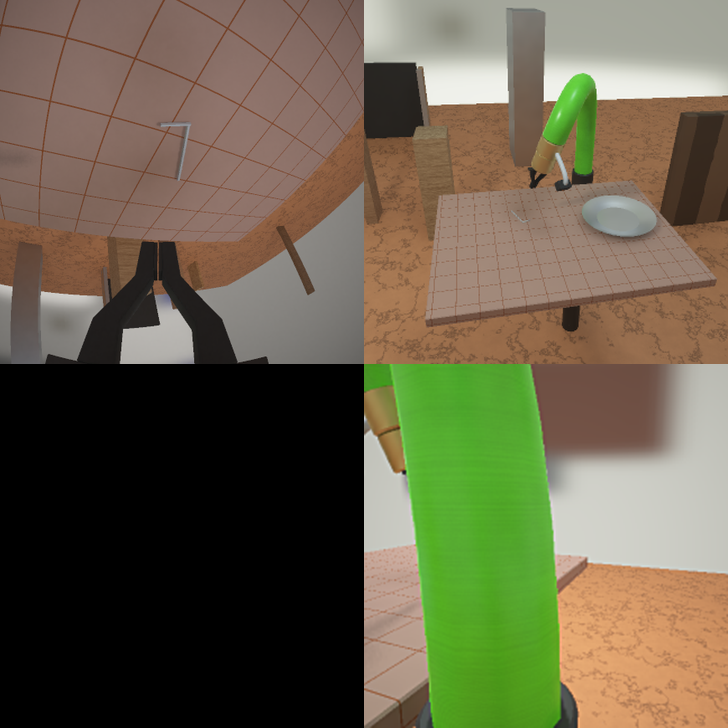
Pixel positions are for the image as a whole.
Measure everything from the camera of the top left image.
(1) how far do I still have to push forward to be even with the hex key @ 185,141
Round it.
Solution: approximately 11 centimeters
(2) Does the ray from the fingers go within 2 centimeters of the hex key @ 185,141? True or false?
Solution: false
